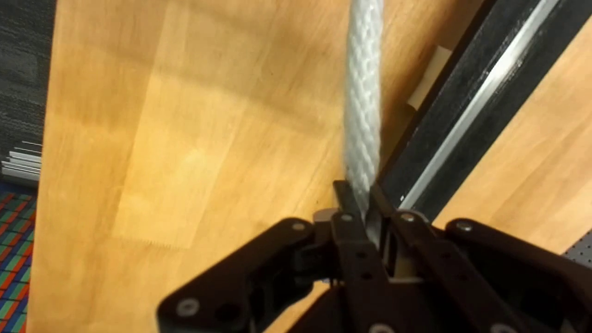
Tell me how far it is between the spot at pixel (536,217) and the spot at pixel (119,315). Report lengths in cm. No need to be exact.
about 51 cm
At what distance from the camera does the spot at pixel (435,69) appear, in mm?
about 274 mm
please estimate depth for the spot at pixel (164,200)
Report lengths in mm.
about 326 mm
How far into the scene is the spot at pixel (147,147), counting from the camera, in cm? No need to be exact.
about 29 cm
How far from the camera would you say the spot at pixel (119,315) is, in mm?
about 409 mm
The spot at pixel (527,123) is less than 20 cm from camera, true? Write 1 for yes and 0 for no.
0
